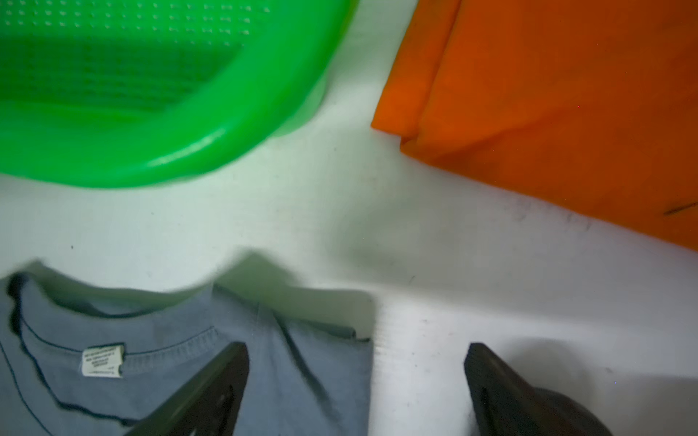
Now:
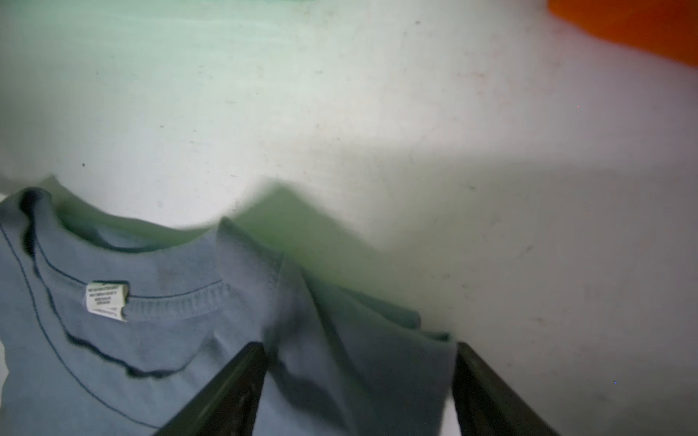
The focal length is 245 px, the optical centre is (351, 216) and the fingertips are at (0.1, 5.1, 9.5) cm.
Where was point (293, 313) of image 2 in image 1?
[268, 343]
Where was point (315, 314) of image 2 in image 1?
[284, 341]
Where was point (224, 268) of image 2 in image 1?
[217, 318]
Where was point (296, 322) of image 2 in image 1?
[270, 349]
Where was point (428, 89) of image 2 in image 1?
[345, 187]
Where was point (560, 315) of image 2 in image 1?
[435, 316]
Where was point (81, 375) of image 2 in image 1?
out of view
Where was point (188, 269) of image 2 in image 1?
[182, 323]
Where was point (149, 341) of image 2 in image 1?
[144, 391]
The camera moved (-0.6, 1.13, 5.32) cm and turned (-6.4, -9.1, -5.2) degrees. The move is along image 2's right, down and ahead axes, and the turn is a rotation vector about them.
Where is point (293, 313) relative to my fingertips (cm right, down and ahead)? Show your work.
Match in image 1: (268, 343)
Lens distortion: small, but non-square pixels can throw off triangulation
Depth ~ 9.0 cm
Right of the camera ~ -2.1 cm
Down from the camera ~ 3.3 cm
From the fingertips = (right, down, depth) - fingertips = (-2.1, 3.3, 9.0) - (0.1, 5.1, 9.5) = (-2.2, -1.8, -0.5) cm
Would the fingertips close on that exact spot? maybe
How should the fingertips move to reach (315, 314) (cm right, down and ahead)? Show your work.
Match in image 1: (284, 341)
Lens distortion: small, but non-square pixels can throw off triangulation
Depth ~ 9.1 cm
Right of the camera ~ -1.3 cm
Down from the camera ~ 3.4 cm
From the fingertips = (right, down, depth) - fingertips = (-1.3, 3.4, 9.1) - (0.1, 5.1, 9.5) = (-1.4, -1.7, -0.4) cm
Would the fingertips close on that exact spot? maybe
